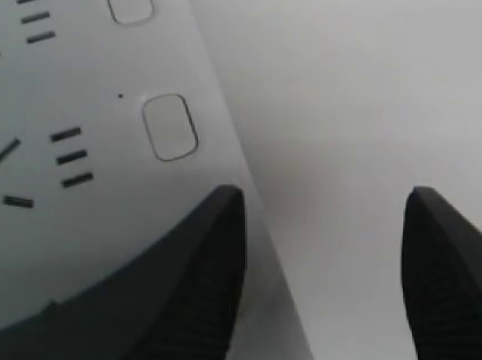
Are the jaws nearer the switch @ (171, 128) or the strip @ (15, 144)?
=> The switch.
